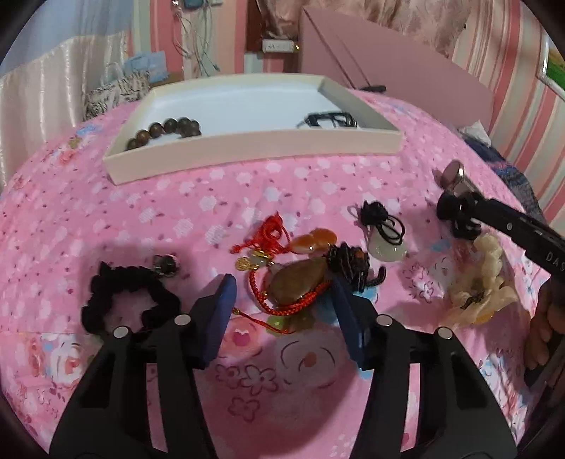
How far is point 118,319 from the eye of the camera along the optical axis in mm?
96

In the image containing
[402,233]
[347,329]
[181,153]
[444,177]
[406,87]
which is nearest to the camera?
[347,329]

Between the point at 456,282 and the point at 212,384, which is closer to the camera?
the point at 212,384

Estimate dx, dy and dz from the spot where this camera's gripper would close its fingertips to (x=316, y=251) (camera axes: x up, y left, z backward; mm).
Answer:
(17, -22, -10)

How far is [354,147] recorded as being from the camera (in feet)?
0.717

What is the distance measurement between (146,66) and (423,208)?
3.464 ft

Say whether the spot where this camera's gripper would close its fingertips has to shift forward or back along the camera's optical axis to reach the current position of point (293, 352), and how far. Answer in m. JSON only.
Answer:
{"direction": "back", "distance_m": 0.031}

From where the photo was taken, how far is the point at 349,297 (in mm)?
92

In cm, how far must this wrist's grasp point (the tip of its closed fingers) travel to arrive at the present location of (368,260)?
6.0

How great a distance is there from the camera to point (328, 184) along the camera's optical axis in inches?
7.42

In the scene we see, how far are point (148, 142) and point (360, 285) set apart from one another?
0.872 feet

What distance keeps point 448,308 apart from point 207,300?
159 millimetres

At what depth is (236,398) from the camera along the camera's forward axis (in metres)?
0.081

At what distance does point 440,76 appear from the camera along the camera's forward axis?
34.43 inches

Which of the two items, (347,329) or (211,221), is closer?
(347,329)

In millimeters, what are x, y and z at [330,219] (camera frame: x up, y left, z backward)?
(4, -36, -162)

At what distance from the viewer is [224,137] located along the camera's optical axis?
17.1cm

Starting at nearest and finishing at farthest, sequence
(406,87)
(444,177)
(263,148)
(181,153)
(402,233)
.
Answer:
(402,233), (181,153), (263,148), (444,177), (406,87)

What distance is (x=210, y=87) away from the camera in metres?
0.314

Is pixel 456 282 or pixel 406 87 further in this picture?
pixel 406 87

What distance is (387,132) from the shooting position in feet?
0.689

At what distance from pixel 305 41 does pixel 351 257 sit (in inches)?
38.85

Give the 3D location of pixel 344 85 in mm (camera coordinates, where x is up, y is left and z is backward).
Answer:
(670, -296, -859)

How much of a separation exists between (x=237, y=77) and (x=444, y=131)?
450 millimetres

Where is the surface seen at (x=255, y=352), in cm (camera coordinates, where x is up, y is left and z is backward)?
(-6.5, 1.4, -9.8)

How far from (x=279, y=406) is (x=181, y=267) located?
0.326ft

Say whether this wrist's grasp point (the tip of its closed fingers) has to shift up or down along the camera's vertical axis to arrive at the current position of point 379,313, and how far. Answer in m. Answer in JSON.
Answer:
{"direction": "down", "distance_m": 0.018}
